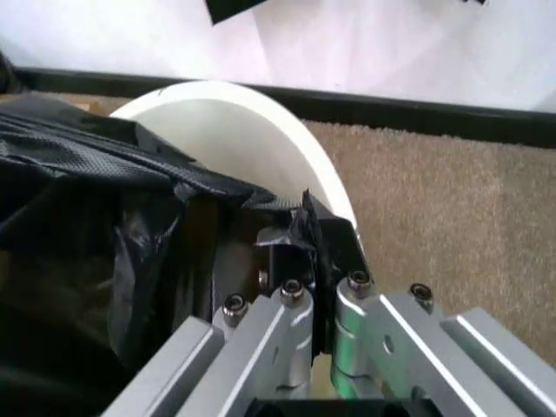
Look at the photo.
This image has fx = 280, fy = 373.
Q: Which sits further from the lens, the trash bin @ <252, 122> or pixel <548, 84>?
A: pixel <548, 84>
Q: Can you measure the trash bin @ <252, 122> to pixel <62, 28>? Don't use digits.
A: five hundred forty-eight millimetres
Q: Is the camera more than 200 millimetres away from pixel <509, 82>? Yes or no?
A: yes
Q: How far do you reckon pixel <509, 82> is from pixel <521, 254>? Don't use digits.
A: one hundred eighty-three millimetres
